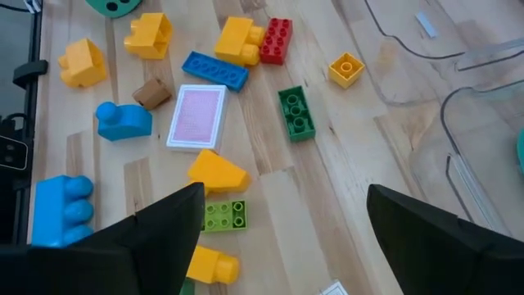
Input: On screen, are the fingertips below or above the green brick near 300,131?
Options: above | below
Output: below
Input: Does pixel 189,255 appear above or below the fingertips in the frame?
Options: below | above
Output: below
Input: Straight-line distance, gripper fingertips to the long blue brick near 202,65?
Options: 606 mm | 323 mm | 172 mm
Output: 323 mm
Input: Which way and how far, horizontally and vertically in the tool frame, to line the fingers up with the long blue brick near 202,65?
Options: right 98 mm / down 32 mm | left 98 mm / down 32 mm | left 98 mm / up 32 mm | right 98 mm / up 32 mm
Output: left 98 mm / up 32 mm
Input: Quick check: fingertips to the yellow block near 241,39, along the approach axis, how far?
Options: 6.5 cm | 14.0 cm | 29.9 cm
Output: 29.9 cm
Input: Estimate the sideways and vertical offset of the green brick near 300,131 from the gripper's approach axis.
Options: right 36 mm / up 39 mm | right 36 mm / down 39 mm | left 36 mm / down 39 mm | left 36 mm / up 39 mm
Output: right 36 mm / down 39 mm
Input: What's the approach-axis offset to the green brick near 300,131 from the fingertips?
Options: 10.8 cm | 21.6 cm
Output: 21.6 cm
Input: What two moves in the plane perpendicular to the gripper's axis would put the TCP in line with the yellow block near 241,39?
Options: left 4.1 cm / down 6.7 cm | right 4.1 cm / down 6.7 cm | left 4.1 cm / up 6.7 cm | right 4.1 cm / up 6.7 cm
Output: left 4.1 cm / up 6.7 cm
